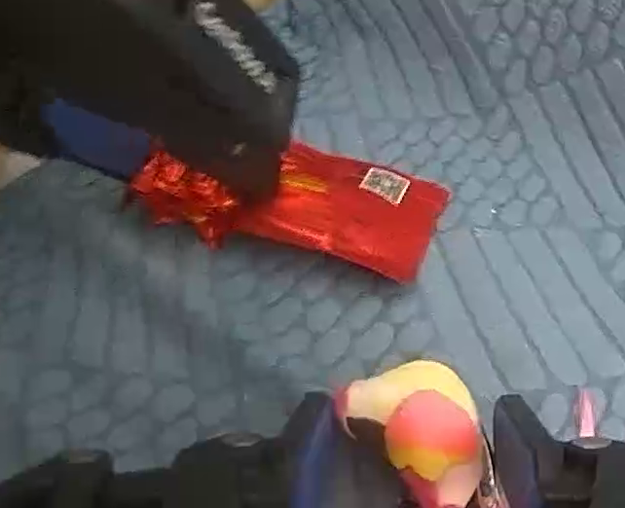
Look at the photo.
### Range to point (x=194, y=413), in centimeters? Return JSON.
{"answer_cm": 18.3}

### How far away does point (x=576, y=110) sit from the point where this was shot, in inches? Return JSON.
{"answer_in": 9.8}

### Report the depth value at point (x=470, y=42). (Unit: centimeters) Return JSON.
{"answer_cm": 26.4}

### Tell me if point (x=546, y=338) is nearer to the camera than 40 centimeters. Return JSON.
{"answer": true}

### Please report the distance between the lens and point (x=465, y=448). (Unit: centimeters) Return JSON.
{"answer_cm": 13.6}

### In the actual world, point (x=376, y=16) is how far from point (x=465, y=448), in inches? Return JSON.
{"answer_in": 7.9}

